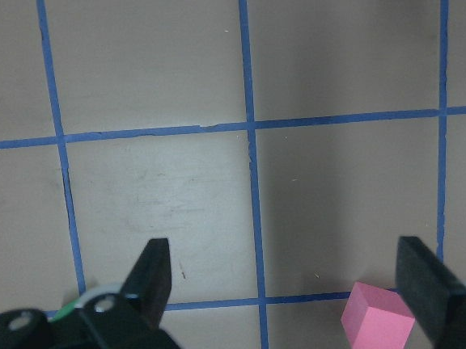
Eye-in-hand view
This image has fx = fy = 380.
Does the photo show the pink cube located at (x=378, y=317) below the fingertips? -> Yes.
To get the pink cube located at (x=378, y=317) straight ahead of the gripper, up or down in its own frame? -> Down.
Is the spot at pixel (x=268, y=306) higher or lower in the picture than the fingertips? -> Lower.
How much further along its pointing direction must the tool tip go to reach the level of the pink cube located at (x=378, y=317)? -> ~25.2cm.
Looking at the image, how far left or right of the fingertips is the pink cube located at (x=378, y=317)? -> Right 12.7cm.
